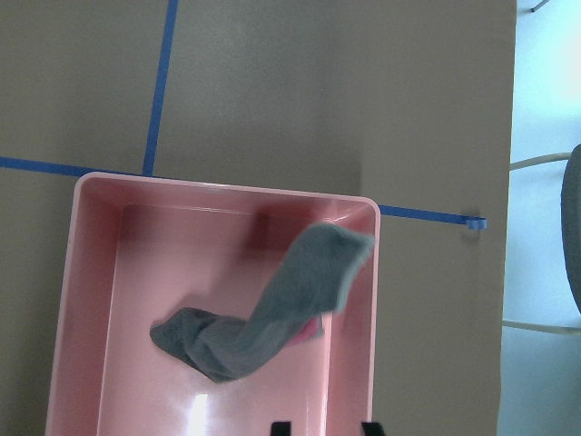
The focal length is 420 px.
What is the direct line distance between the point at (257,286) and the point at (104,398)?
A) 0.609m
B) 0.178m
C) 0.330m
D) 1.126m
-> B
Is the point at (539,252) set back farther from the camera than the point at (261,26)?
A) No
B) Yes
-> B
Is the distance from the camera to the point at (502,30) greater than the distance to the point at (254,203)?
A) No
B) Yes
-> B
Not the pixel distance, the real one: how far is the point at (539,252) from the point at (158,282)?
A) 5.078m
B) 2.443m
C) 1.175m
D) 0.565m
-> C
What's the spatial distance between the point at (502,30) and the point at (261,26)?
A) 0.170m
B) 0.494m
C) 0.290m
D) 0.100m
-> C
